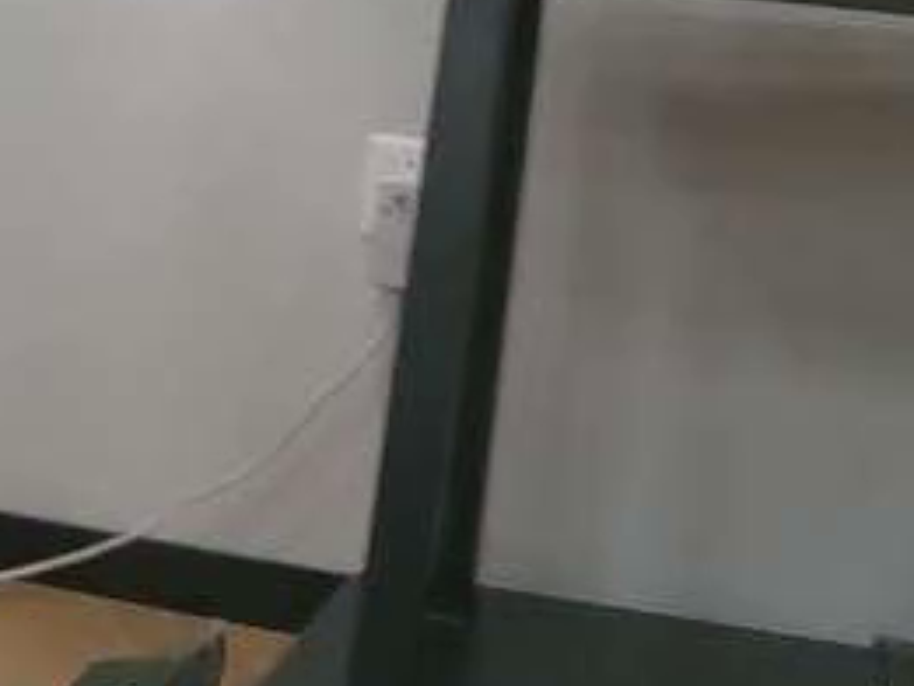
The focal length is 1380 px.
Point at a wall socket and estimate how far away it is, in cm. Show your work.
Location: (386, 180)
Edge pixels: (380, 284), (397, 134)
Size in the image = √((397 − 380)² + (284 − 134)²) = 151 px
Real size ≈ 12.3 cm
Distance from the camera = focal length × real size / size in the image = 1380 × 12.3 / 151 = 112.4 cm
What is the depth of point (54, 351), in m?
1.21
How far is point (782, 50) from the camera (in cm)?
104.7
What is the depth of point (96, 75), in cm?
116.8
